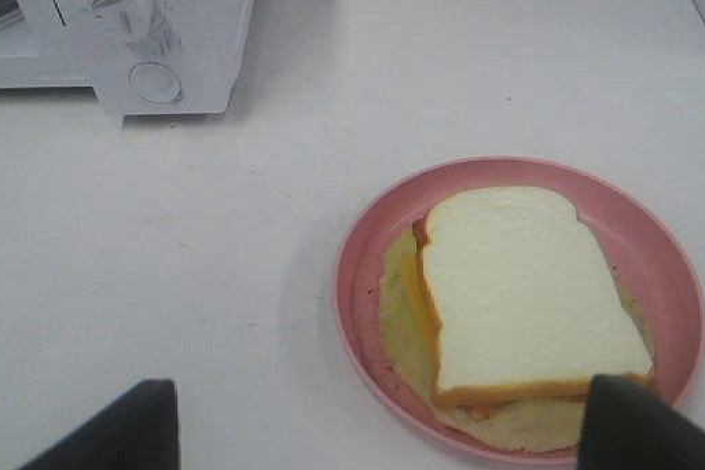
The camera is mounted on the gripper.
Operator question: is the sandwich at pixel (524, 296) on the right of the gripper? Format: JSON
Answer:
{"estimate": true}
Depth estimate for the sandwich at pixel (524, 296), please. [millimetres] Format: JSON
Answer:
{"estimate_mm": 361}
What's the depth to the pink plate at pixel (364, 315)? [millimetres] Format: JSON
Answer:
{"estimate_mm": 411}
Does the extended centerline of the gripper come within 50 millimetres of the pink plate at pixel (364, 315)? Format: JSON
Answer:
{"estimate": false}
